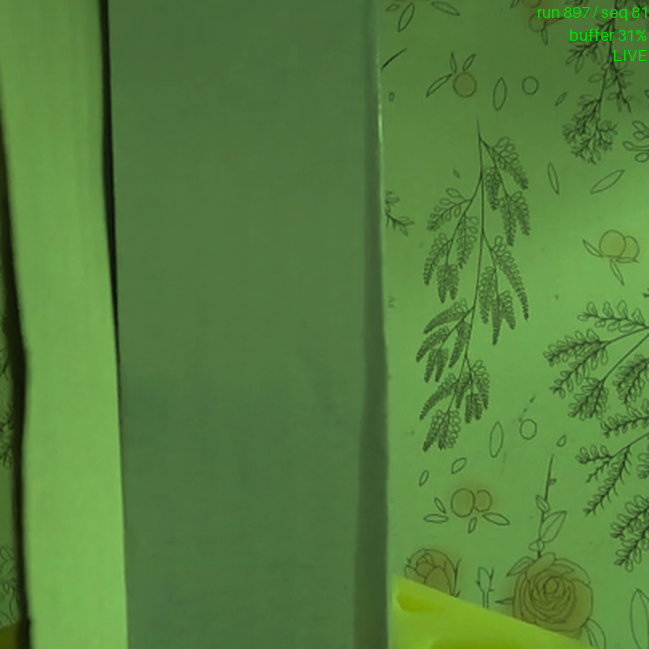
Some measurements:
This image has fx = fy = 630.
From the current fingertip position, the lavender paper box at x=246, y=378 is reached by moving 0.1 inches left, 1.8 inches up and 0.7 inches back.
